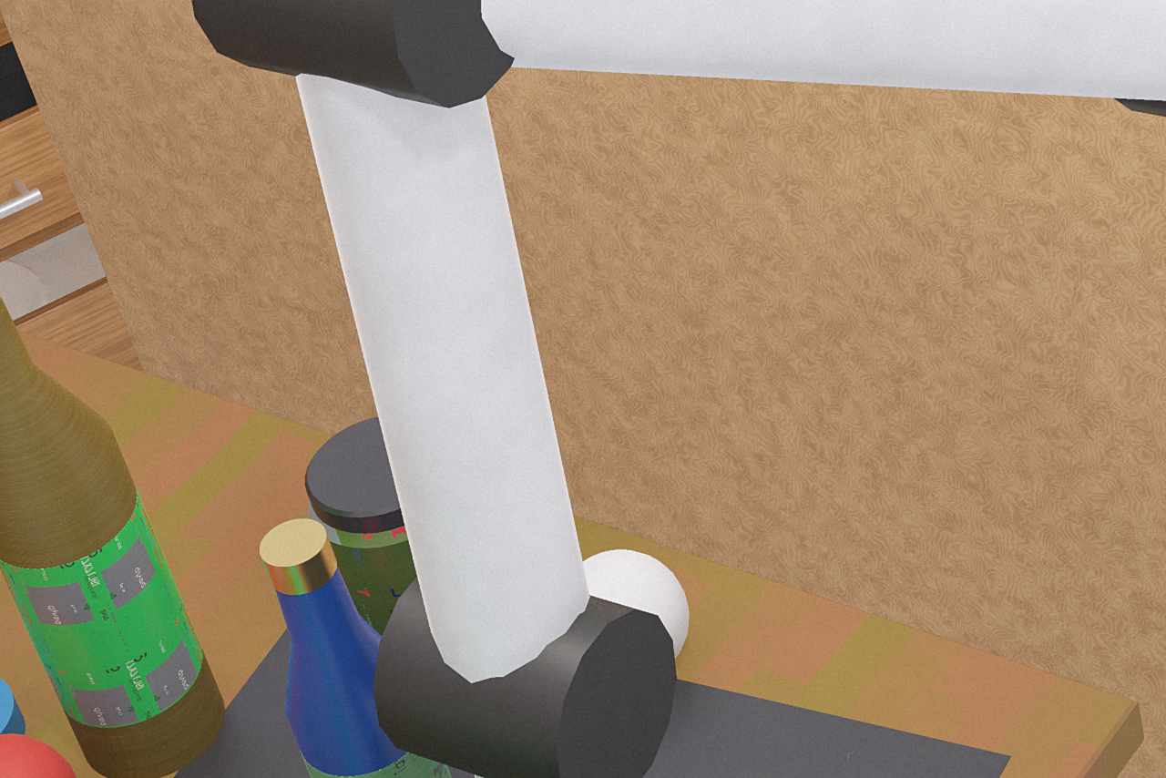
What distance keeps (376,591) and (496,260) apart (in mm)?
446

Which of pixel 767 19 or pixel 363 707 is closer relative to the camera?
pixel 767 19

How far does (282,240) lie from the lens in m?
2.446

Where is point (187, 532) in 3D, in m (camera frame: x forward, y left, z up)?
(1.849, 0.216, -0.078)

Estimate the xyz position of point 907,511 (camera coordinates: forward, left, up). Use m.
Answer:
(2.204, -0.211, -0.080)

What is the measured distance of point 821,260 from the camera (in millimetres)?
2090

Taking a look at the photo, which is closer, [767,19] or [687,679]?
[767,19]

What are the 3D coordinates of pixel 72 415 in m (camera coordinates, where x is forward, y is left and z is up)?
(1.596, 0.241, -0.013)

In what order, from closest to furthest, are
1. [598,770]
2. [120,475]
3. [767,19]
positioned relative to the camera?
[767,19], [598,770], [120,475]

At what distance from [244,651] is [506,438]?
0.470 metres

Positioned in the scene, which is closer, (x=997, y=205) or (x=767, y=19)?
(x=767, y=19)

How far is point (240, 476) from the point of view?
187.5 cm

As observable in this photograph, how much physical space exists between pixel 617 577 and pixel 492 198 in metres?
0.398

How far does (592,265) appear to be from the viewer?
2.238 metres

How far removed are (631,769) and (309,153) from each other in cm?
99.7

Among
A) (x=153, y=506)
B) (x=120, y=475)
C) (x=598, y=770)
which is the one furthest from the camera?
(x=153, y=506)

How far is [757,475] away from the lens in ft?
7.478

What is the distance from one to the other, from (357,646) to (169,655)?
0.214 metres

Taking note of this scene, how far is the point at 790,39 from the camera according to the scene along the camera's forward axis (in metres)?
1.273

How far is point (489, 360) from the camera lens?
131.2cm

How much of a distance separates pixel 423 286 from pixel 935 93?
27.89 inches

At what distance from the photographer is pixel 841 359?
2.143 m

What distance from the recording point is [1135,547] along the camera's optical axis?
2087 millimetres
